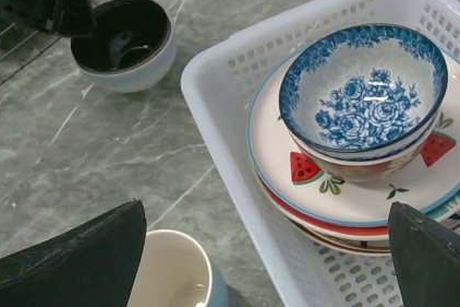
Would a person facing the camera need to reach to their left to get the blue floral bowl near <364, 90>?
yes
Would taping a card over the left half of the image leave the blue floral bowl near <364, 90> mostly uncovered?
yes
